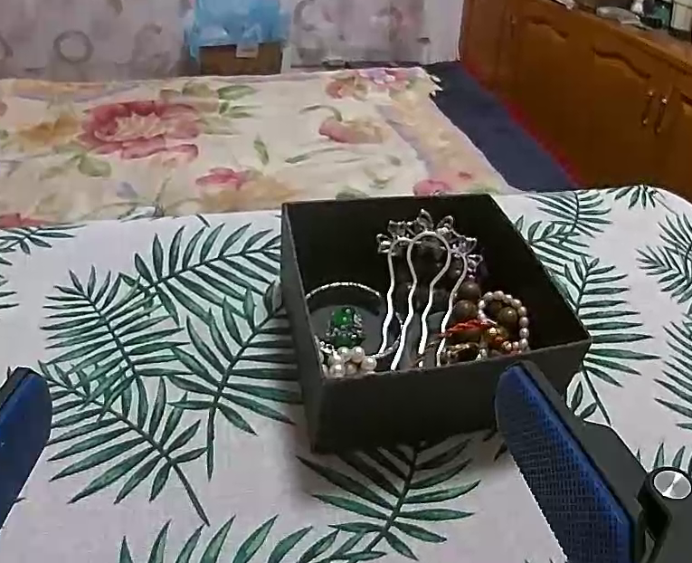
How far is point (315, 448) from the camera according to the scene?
24.4 centimetres

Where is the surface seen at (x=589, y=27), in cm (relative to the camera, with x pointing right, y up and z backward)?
(79.9, 76.8, -151.5)

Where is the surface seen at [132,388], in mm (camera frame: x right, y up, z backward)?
(-106, -56, -264)

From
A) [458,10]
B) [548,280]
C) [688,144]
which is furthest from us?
[458,10]

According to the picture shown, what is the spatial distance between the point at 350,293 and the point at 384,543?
0.491 ft

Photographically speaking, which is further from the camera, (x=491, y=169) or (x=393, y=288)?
(x=491, y=169)

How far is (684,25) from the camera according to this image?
144.0cm

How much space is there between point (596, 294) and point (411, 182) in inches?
27.16

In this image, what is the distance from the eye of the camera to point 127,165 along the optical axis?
0.98 m

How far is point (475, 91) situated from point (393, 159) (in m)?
0.49

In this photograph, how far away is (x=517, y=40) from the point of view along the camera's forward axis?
6.138ft

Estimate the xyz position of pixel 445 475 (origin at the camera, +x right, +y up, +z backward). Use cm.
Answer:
(4.8, -9.0, -24.6)

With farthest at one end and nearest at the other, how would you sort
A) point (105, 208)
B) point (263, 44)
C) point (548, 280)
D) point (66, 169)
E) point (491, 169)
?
point (263, 44), point (491, 169), point (66, 169), point (105, 208), point (548, 280)

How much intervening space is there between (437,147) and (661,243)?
0.79m

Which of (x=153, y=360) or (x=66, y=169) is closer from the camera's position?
(x=153, y=360)

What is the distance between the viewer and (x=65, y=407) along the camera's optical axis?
0.812ft

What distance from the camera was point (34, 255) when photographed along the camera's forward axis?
0.33 meters

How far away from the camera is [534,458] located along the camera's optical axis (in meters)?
0.10

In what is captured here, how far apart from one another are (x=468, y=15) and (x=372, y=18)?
0.43 meters

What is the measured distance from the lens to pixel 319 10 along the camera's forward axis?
1.98 metres

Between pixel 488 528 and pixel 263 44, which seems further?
pixel 263 44

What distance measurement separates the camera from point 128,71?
6.246ft

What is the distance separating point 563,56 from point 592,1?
0.726 ft
